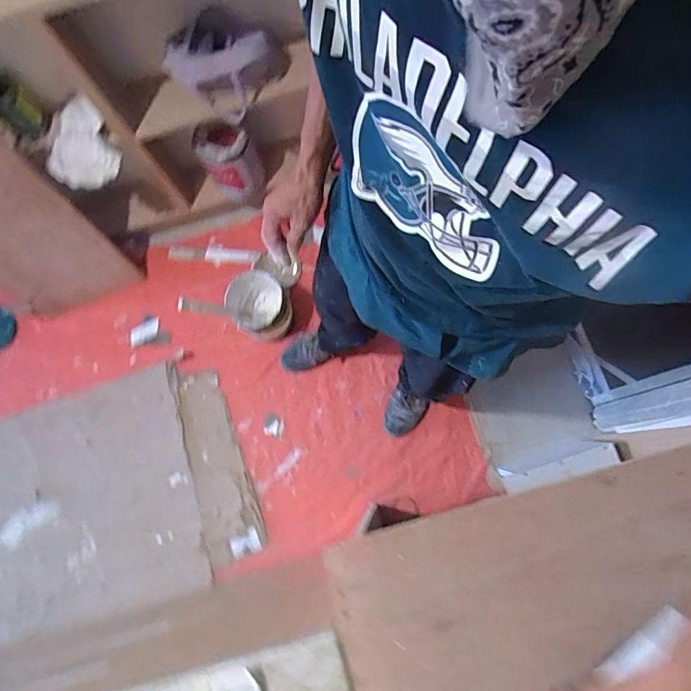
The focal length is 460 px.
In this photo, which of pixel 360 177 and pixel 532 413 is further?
pixel 532 413

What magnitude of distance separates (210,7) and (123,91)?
0.308m

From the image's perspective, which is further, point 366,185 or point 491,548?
point 491,548

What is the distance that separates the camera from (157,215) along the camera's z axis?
5.344 feet

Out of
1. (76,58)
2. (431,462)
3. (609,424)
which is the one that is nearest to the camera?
(76,58)

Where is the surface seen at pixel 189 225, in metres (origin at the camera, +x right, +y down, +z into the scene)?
(-0.549, -0.421, 1.664)

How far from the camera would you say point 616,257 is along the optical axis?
285 mm

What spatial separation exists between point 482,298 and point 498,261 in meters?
0.053

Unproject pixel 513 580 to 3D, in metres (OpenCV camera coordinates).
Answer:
(0.177, 0.248, 0.465)

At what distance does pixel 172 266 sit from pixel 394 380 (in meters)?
0.876

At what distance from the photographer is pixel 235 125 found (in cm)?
131.4

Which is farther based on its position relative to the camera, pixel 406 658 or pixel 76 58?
pixel 76 58

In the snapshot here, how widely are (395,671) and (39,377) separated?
1.634 m

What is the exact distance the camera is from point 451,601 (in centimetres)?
47.0

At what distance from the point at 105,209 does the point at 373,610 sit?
1505 millimetres

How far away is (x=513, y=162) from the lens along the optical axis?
0.868 feet

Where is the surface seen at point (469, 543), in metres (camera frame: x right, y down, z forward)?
(0.136, 0.216, 0.486)

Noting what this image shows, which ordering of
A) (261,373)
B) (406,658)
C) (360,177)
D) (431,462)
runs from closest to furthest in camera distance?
(360,177)
(406,658)
(431,462)
(261,373)

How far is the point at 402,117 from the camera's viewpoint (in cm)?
33.1

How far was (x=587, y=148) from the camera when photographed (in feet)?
0.772

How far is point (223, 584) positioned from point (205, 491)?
27.7 cm

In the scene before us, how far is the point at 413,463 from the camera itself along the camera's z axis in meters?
1.366

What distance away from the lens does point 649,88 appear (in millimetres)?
215
